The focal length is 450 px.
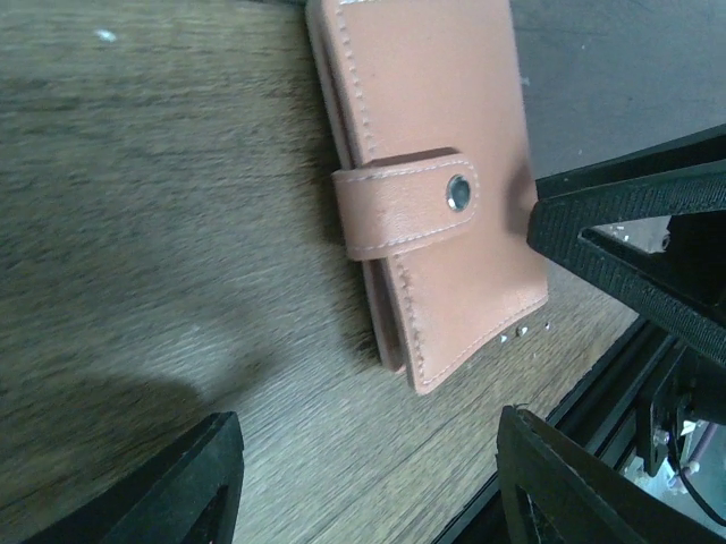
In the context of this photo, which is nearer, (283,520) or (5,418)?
(5,418)

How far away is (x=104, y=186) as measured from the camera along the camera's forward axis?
8.3cm

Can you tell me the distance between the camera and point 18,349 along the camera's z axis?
76 millimetres

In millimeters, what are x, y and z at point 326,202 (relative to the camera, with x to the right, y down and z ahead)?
(-11, -19, 117)

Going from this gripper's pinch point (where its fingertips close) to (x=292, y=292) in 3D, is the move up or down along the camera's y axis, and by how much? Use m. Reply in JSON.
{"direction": "up", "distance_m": 0.030}

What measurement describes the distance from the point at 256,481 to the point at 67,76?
96 mm

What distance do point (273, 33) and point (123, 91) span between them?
38 millimetres

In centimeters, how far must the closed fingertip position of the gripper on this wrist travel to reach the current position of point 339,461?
4.0

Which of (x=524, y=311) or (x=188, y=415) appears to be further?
(x=524, y=311)

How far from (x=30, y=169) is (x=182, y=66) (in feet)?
0.115

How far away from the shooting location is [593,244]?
144mm

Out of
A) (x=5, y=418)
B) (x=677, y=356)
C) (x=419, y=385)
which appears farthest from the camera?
(x=677, y=356)

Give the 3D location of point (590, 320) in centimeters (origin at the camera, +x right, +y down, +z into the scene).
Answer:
(12.5, 2.5, 24.8)

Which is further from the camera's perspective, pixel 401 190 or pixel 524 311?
pixel 524 311

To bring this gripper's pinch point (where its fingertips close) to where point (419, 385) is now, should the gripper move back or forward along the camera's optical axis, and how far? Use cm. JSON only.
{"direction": "forward", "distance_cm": 2.9}

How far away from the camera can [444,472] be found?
0.165 metres

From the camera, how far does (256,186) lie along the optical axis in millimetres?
104

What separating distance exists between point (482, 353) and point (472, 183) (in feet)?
0.257

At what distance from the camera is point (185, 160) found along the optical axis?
0.092 m

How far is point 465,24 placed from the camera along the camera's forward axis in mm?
123

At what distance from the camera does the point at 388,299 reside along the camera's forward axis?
120mm

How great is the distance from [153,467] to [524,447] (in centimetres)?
6.5

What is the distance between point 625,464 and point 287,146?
324 mm

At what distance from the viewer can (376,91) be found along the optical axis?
105 mm

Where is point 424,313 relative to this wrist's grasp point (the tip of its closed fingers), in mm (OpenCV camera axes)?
(15, -24, 27)

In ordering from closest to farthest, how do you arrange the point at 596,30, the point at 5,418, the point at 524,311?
the point at 5,418
the point at 524,311
the point at 596,30

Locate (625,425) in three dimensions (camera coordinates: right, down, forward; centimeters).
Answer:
(17.5, 10.2, 29.9)
